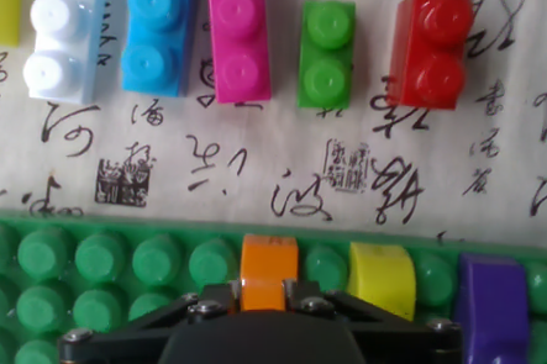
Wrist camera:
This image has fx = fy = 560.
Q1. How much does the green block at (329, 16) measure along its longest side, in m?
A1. Probably 0.058 m.

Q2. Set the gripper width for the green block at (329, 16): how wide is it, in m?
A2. About 0.030 m, judging by the image.

